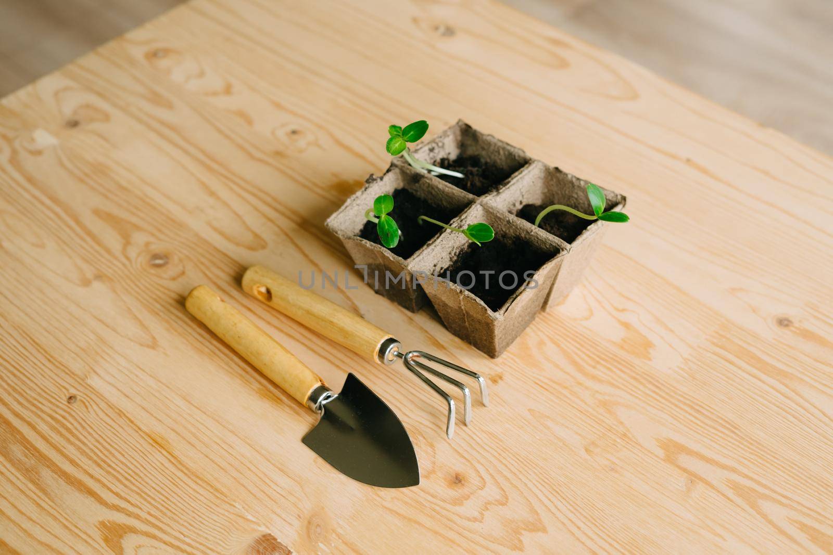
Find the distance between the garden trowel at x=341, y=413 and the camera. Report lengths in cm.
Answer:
approximately 67.9 cm
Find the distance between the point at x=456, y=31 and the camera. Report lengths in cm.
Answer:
approximately 93.8 cm
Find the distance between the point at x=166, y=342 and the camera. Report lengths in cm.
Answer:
approximately 72.5 cm
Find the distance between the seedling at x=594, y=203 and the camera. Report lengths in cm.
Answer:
approximately 65.6 cm
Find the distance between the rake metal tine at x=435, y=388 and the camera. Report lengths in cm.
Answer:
approximately 66.2 cm
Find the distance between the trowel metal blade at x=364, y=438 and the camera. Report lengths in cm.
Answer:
approximately 67.2 cm
